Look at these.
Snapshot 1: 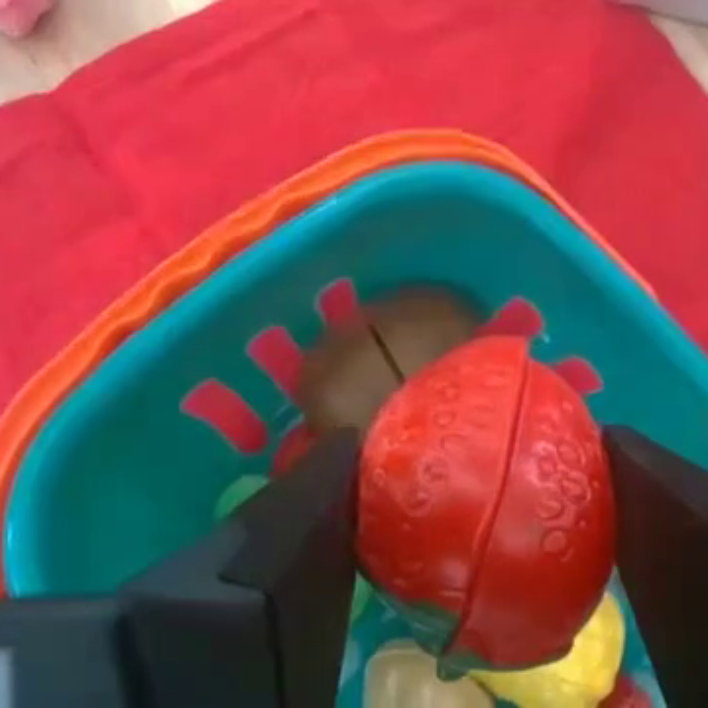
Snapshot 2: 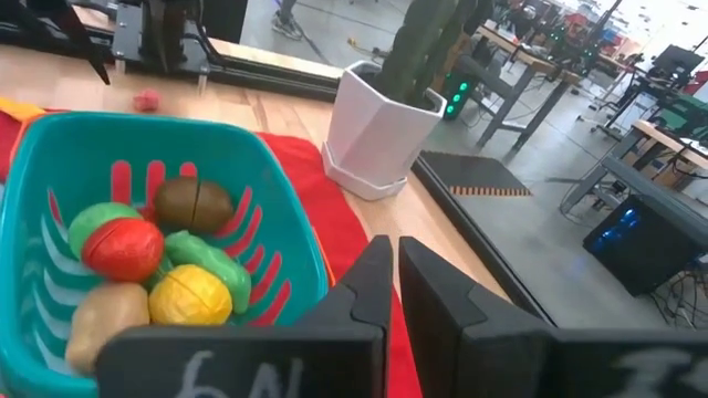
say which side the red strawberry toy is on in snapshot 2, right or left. Left
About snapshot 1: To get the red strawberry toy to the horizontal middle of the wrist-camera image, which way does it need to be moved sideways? Left
